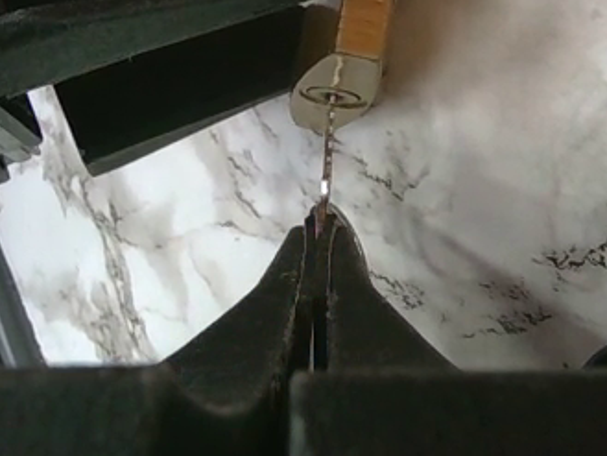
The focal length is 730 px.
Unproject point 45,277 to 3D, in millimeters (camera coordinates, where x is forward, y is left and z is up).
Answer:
(400, 137, -26)

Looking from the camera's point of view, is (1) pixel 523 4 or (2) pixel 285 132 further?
(2) pixel 285 132

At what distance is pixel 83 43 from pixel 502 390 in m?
0.092

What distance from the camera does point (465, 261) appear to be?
166 millimetres

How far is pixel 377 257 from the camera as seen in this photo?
190 mm

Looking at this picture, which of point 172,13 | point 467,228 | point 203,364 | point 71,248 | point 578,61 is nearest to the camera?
point 203,364

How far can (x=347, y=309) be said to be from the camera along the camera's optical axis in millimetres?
100

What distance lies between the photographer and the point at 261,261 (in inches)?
9.22

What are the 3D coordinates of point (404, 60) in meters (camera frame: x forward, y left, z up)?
(0.185, -0.027, 0.044)

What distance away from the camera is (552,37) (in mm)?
148

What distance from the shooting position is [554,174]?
0.484ft

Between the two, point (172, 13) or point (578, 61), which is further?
point (578, 61)

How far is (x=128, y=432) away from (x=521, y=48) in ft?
0.463

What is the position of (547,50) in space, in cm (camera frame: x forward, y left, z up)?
(15.0, -5.2, 3.8)

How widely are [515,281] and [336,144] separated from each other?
0.071 meters

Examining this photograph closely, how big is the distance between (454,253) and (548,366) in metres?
0.034

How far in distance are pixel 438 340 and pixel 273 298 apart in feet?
0.251

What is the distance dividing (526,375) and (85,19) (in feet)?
0.287

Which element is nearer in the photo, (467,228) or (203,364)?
(203,364)

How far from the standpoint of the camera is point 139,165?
31.2 centimetres

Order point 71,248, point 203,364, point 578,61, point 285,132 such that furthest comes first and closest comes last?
point 71,248, point 285,132, point 578,61, point 203,364

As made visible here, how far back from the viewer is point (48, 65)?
11.0 cm

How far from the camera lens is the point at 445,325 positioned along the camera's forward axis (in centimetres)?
17.0
